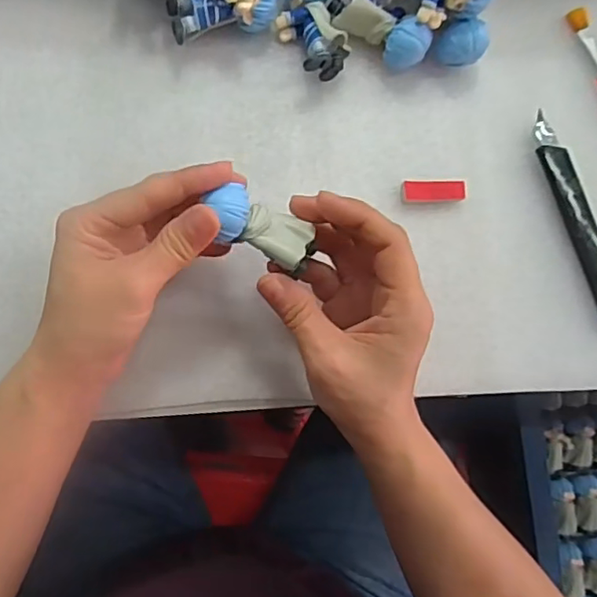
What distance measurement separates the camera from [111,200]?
0.25 meters

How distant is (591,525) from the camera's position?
2.065 feet

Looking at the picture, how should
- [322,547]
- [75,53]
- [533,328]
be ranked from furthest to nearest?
[322,547] → [533,328] → [75,53]

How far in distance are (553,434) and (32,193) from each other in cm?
57.1

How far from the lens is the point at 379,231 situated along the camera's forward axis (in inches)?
10.56

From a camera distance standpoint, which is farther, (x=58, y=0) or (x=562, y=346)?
(x=562, y=346)

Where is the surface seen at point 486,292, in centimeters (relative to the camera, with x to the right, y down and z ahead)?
(11.1, -0.2, 35.8)

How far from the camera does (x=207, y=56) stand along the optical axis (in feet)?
1.11

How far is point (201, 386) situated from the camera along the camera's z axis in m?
0.32

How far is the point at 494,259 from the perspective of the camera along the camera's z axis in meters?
0.36

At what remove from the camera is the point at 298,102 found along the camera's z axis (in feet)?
1.15

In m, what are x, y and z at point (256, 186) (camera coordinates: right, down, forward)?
(-0.027, -0.066, 0.337)

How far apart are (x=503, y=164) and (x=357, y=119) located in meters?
0.09

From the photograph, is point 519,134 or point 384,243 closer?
point 384,243

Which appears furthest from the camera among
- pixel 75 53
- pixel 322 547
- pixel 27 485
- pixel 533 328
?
pixel 322 547

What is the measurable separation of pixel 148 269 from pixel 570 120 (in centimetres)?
28.4

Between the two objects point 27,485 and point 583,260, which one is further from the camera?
point 583,260

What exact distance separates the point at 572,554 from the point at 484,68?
507 mm

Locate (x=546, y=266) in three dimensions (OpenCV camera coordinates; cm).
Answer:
(14.8, -1.8, 36.8)

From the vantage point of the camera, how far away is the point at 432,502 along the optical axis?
29.9 cm

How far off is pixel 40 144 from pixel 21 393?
0.485 feet

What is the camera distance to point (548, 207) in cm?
37.5

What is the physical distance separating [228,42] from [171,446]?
0.35m
